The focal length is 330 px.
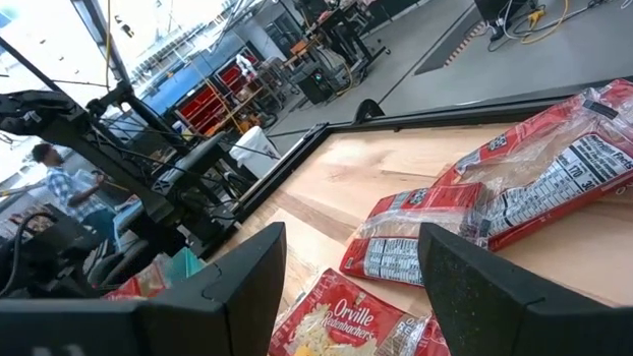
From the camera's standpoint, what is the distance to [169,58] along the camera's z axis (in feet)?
15.182

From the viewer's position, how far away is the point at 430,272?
0.306ft

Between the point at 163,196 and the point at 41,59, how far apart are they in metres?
4.314

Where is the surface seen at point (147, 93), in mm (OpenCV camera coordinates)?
(-2319, -1163, 4597)

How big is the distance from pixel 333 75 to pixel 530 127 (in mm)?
4563

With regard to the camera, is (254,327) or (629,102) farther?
(629,102)

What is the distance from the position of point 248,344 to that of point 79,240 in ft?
1.635

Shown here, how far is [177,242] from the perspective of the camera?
99.7cm

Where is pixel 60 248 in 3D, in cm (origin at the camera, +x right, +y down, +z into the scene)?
(-32.1, 8.9, 41.9)

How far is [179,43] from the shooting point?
182.65 inches

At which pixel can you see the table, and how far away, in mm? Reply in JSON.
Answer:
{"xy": [311, 232], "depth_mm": 489}

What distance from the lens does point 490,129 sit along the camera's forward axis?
1.302 feet

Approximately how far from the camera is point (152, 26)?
4.490 metres

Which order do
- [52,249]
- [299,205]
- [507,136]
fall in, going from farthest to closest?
[299,205]
[52,249]
[507,136]

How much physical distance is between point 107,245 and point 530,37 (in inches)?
119.04

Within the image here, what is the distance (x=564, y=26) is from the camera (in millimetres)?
2300

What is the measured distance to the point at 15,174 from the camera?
3869 millimetres

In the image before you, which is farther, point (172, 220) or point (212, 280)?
point (172, 220)
